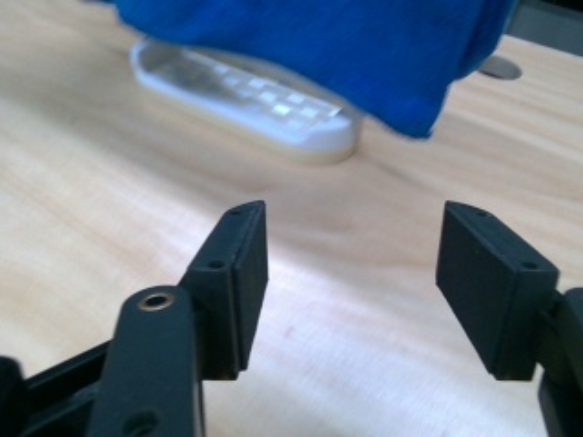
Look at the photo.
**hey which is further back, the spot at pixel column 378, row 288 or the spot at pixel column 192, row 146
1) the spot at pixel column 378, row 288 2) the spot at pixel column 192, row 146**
2)

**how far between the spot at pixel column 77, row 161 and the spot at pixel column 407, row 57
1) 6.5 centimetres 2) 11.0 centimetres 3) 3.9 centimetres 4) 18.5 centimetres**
4)

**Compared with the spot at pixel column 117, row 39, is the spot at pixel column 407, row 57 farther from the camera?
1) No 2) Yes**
1)

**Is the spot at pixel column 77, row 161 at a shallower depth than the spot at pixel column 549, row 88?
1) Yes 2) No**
1)

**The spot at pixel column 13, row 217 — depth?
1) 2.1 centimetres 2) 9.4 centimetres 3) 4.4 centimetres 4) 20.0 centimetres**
4)

